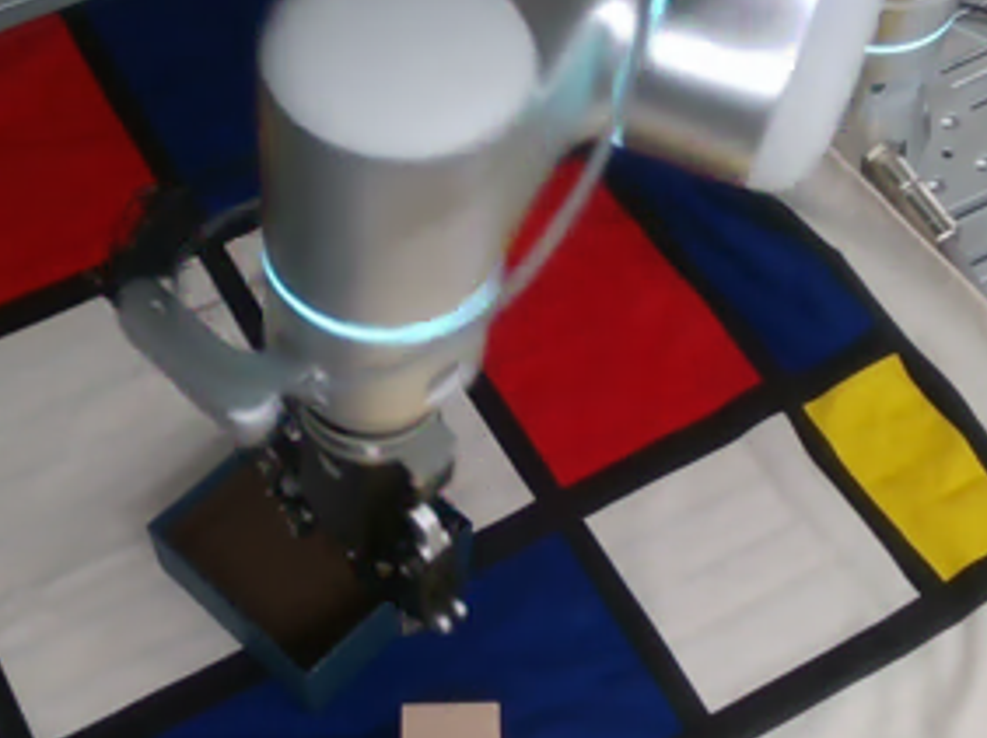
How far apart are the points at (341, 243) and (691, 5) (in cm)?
16.4
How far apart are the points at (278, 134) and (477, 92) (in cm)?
8.3
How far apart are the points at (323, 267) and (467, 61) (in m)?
0.12
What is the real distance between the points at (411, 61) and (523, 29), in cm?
4.0
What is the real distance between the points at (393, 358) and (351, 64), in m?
0.17
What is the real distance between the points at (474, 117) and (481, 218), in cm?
5.8
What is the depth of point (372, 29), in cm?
51.1
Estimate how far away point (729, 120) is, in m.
0.62
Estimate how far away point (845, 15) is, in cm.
60.7
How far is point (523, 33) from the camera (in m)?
0.52
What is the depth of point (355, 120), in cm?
52.4
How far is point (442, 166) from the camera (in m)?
0.54
